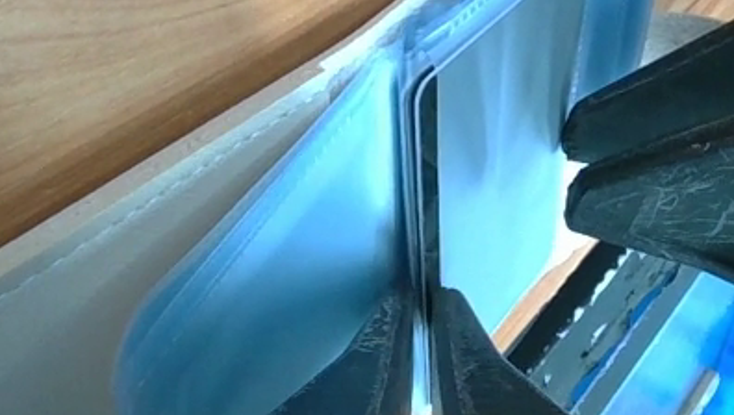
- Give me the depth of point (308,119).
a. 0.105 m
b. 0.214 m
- a
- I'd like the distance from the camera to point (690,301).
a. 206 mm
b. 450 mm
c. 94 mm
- b
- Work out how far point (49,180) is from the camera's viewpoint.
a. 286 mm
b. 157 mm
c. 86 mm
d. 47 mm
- c
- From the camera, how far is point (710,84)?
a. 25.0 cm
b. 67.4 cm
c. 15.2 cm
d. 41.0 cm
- c
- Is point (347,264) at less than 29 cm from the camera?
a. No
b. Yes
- b
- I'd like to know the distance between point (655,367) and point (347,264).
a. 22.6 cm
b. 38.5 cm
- b
